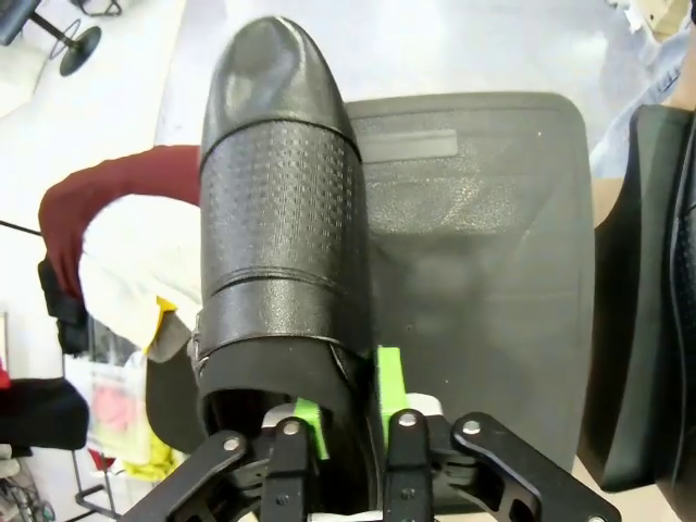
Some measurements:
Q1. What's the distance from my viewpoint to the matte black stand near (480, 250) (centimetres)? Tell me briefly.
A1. Close to 19.8 cm.

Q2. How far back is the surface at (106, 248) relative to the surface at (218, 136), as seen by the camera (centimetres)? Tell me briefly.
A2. by 45.6 cm

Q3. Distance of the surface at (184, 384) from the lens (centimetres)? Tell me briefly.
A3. Maybe 85.0 cm.

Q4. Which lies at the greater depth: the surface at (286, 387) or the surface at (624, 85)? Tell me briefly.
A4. the surface at (624, 85)

